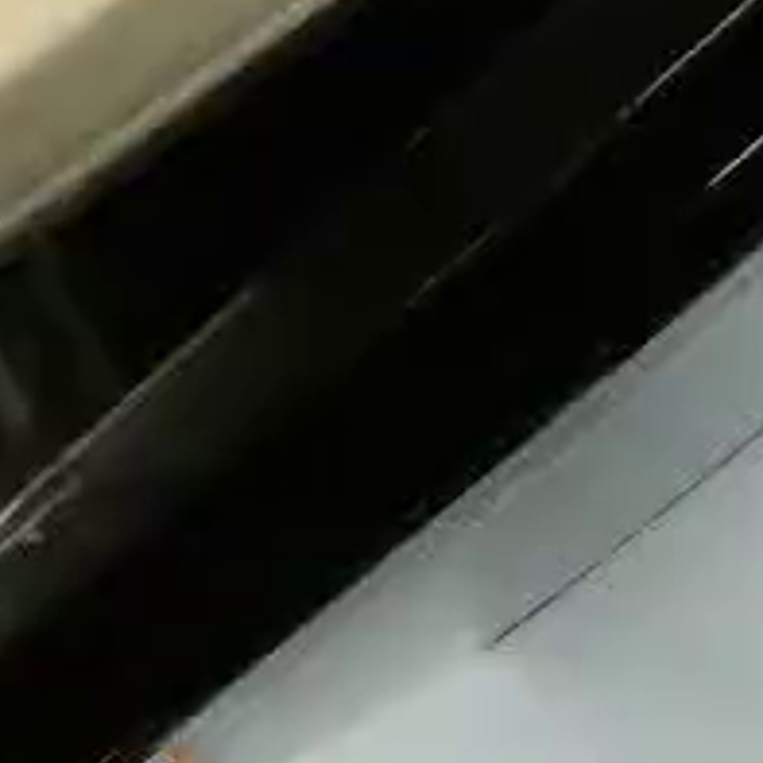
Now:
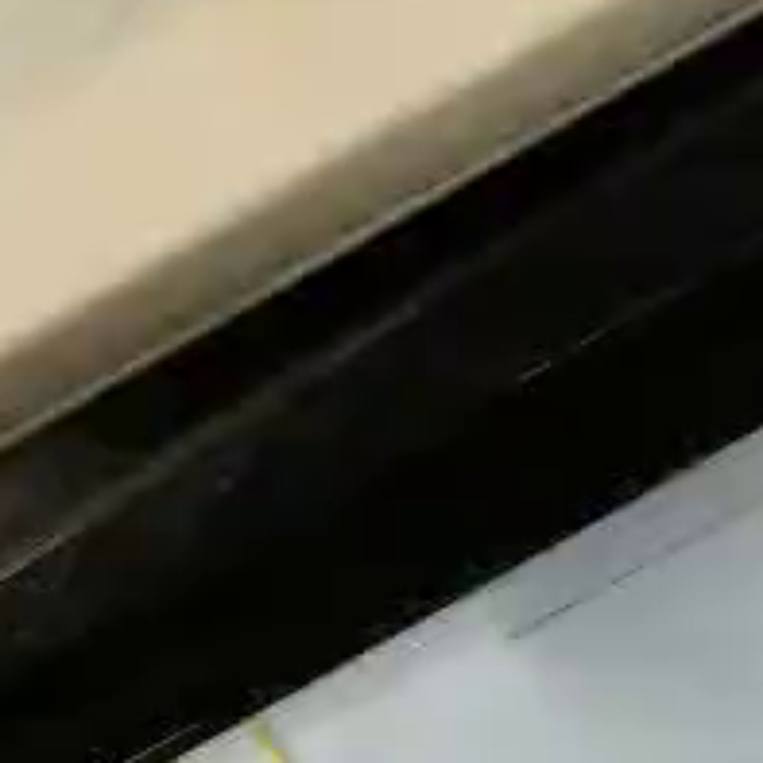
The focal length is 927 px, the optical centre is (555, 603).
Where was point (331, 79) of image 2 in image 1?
out of view
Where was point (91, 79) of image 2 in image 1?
out of view
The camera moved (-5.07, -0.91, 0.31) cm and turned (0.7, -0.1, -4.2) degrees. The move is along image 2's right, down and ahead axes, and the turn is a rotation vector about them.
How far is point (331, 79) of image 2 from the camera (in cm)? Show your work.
Same point in image 1: out of view, so can't triangulate
Estimated depth ≈ 12.4 cm
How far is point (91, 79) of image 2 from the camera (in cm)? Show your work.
Same point in image 1: out of view, so can't triangulate
Estimated depth ≈ 12.9 cm
